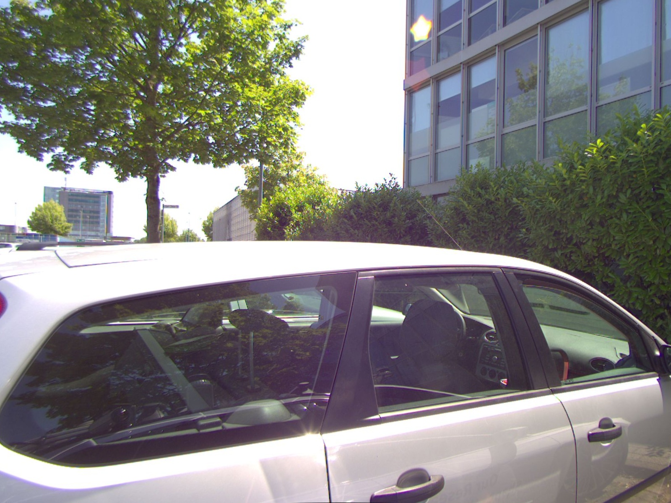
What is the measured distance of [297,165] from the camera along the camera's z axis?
18799mm

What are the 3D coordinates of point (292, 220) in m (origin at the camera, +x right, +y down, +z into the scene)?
(-1.29, -0.92, 12.64)

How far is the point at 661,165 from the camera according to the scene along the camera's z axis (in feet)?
14.7

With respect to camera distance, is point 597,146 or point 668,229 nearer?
point 668,229

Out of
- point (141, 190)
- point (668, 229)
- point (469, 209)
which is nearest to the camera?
point (668, 229)

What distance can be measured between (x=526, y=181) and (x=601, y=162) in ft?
3.91

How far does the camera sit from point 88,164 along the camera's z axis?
10407 mm

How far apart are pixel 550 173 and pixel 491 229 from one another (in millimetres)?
1623

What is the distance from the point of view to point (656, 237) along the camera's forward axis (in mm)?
4371

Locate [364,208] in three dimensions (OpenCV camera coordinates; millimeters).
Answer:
(647, -903, 9105)

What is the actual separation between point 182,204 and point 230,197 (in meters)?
42.5

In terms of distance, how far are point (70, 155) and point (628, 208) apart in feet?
36.9

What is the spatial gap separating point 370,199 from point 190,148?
3912mm

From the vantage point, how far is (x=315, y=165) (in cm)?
2033

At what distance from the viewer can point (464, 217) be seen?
7644mm

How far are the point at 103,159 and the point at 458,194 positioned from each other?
8.32 meters

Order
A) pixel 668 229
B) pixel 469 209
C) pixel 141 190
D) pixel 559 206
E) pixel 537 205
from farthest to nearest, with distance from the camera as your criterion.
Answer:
pixel 141 190 > pixel 469 209 > pixel 537 205 > pixel 559 206 > pixel 668 229

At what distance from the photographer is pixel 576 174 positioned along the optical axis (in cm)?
512

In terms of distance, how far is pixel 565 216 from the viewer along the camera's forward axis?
519cm

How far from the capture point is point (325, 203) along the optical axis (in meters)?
11.8

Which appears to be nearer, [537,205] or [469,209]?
[537,205]

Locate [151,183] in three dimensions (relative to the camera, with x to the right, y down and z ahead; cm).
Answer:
(-400, -141, 910)

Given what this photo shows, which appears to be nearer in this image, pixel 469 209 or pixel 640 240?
pixel 640 240
